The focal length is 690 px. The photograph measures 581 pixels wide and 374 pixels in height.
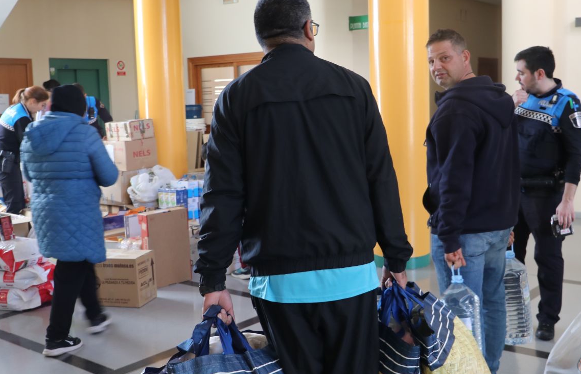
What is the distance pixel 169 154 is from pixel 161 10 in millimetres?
1546

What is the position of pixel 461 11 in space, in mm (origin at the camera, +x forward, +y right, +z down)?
(12931, 3169, -3243)

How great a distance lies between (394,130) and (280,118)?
4.00 m

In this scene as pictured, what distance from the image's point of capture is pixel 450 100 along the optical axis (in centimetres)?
265

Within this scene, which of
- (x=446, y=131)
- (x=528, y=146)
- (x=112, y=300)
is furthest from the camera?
(x=112, y=300)

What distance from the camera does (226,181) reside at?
185 cm

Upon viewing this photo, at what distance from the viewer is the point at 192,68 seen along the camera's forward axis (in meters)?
11.7

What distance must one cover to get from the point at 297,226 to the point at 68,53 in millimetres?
10181

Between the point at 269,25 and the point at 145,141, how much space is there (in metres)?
5.61

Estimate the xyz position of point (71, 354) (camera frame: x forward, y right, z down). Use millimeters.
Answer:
(3796, -1210, 929)

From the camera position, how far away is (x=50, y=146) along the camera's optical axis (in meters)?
3.68

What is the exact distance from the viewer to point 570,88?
307 inches

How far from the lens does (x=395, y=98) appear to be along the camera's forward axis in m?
5.65

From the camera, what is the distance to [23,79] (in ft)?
35.6

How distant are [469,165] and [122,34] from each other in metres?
10.0

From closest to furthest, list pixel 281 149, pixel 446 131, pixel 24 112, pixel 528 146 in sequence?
pixel 281 149, pixel 446 131, pixel 528 146, pixel 24 112

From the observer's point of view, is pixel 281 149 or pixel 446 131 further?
pixel 446 131

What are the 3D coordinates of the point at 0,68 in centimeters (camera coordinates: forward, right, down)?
(1064, -438, -179)

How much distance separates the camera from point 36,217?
3788 millimetres

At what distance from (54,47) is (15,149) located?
200 inches

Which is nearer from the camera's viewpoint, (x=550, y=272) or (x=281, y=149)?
(x=281, y=149)

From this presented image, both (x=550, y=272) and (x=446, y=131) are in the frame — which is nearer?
(x=446, y=131)

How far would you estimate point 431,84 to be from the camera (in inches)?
481
